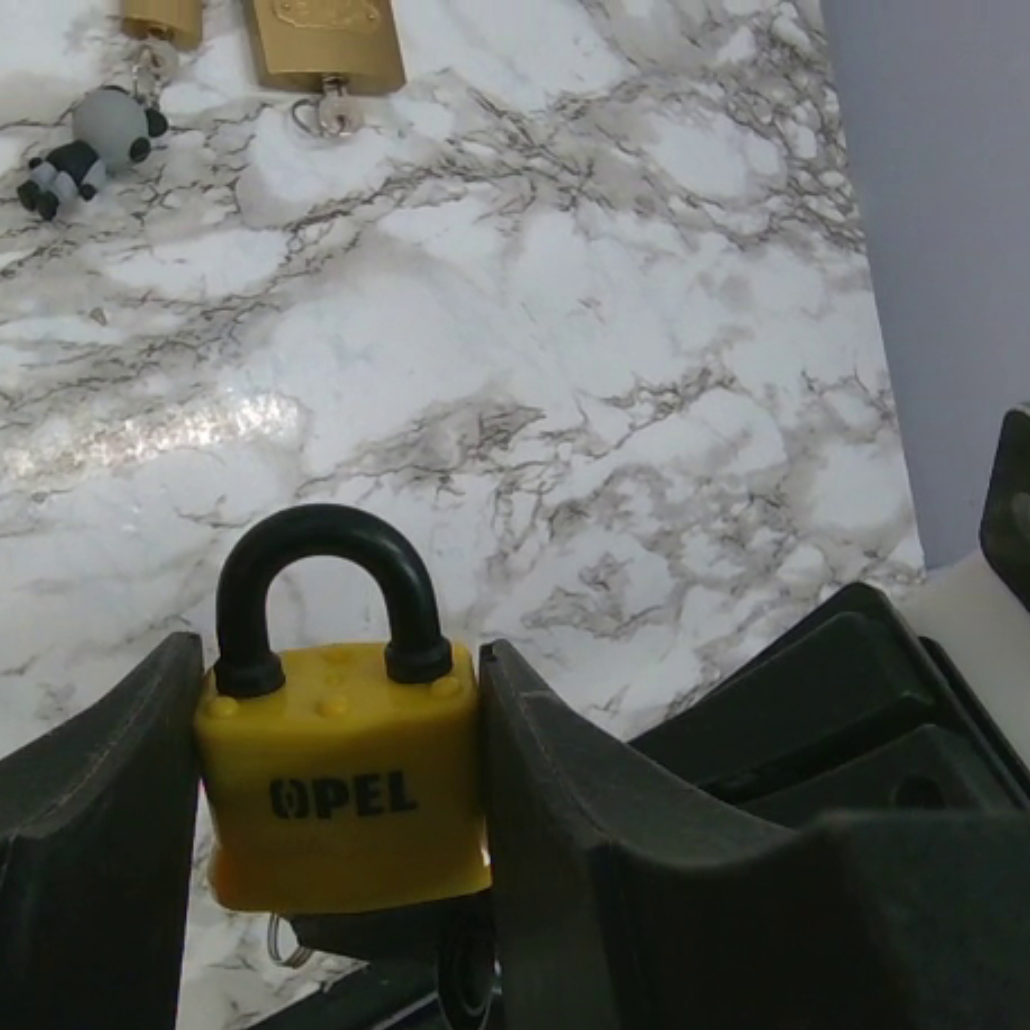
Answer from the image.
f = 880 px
**Question:** How about the yellow padlock at column 340, row 747, does it exceed 20 mm across?
**Answer:** yes

**Question:** What's the span of the yellow padlock at column 340, row 747 along its longest direction? Measure in mm.
**Answer:** about 62 mm

**Question:** Do you think the yellow padlock at column 340, row 747 or the panda charm at column 115, row 124 is closer to the camera?
**Answer:** the yellow padlock

**Question:** Measure how far the yellow padlock at column 340, row 747 and the panda charm at column 115, row 124 are from each other. Measure in mm.
**Answer:** about 267 mm

